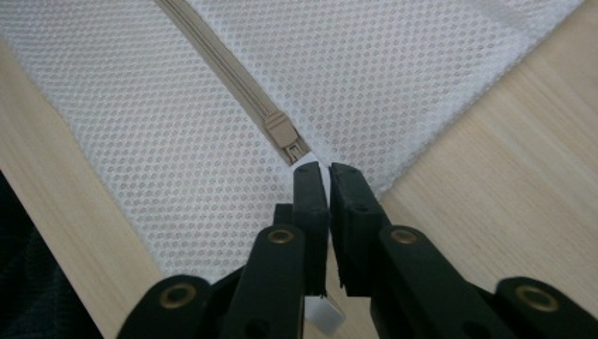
The z-distance from the camera to the zipper slider near (281, 130) is fourteen centimetres.
To grasp the zipper slider near (281, 130), the gripper must open about one centimetre.
